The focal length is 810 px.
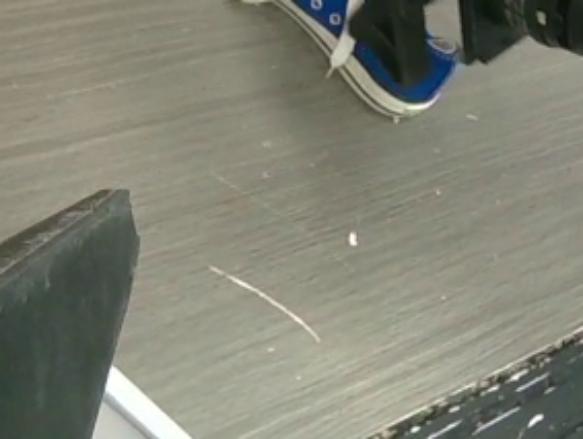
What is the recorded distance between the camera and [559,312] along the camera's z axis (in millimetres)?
569

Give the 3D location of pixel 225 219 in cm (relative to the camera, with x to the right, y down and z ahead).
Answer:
(-4.0, -0.1, 51.6)

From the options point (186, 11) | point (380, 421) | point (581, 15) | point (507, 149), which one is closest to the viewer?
point (581, 15)

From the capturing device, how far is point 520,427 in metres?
0.526

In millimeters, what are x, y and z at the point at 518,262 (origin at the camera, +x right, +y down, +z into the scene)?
(162, 31, 574)

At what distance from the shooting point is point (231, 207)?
52.0 centimetres

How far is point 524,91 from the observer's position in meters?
0.640

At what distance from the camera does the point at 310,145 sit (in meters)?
0.556

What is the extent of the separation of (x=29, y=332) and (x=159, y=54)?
45.4cm

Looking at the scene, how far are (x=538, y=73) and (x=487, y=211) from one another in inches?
5.89

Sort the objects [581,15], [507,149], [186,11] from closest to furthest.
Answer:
[581,15] < [186,11] < [507,149]

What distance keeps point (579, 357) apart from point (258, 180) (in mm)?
253

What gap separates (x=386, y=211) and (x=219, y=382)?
0.161 metres

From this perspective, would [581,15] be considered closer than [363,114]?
Yes

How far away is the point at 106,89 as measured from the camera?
52.3 cm

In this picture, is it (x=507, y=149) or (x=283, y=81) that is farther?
(x=507, y=149)

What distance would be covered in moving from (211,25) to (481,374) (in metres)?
0.297

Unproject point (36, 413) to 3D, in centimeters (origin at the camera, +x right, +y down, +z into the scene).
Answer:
(-3.3, 2.5, 11.5)

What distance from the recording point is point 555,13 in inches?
15.09

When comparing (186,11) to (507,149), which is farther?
(507,149)

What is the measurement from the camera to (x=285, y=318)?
1.655ft

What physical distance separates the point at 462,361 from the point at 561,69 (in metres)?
0.281

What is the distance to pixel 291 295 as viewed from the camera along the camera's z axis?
511mm
